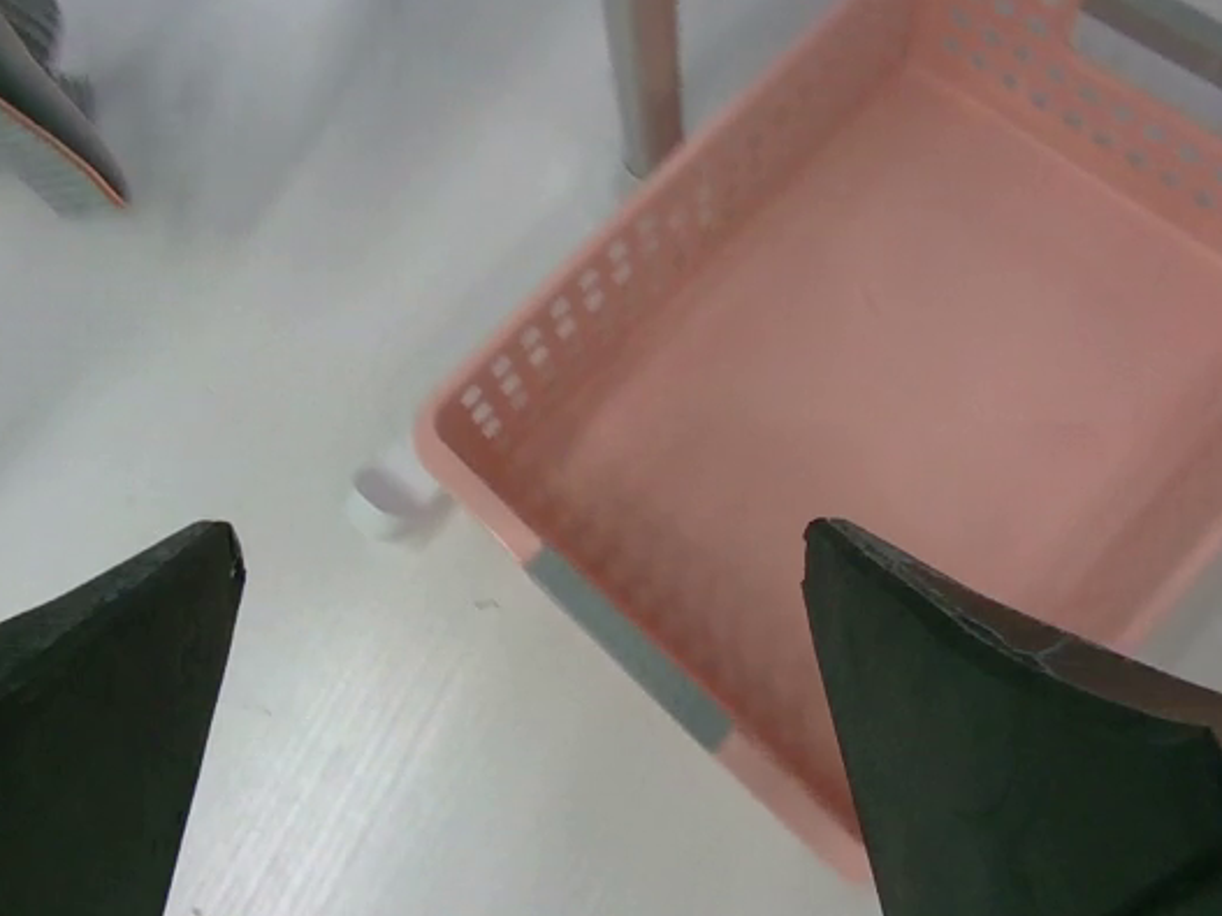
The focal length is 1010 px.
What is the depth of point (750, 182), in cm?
40.5
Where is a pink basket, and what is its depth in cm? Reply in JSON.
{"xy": [965, 330], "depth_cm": 40.1}
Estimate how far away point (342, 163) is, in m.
0.477
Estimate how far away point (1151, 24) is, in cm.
34.7
